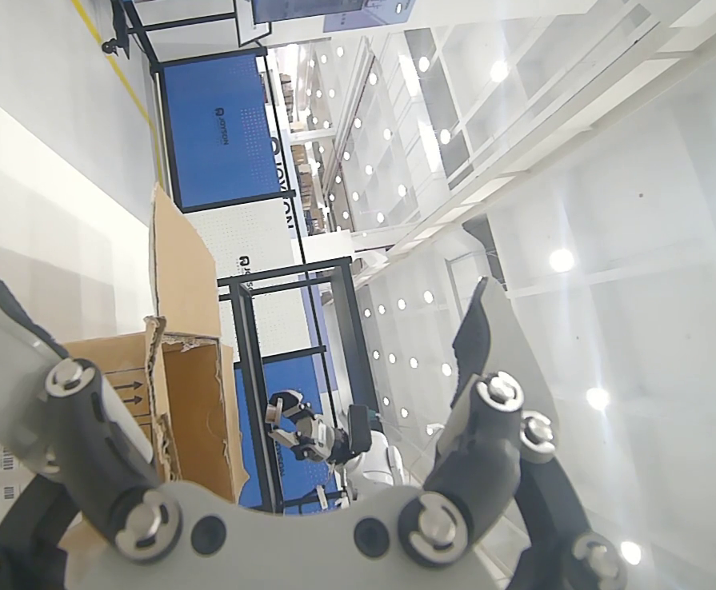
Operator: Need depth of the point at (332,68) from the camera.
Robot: roughly 505.6 cm
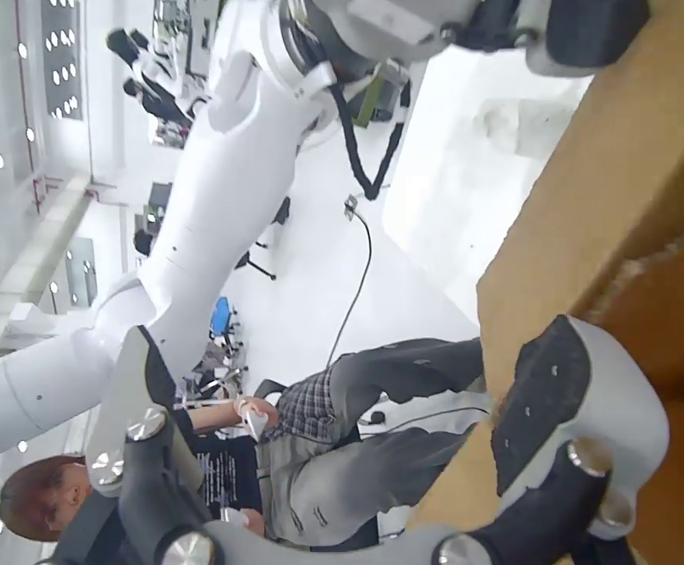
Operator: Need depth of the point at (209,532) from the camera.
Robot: roughly 5.8 cm
